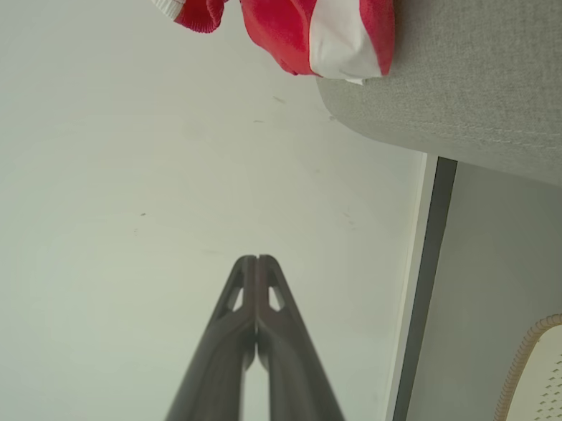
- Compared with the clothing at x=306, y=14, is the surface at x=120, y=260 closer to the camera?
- No
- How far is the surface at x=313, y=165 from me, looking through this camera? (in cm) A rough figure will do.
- 64 centimetres from the camera.
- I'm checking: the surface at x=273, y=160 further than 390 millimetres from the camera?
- Yes
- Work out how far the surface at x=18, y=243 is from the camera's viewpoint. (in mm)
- That's 599 millimetres.
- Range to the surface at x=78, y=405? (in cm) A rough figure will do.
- 72 centimetres, roughly.
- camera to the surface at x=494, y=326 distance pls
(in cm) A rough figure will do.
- 60 centimetres or so.
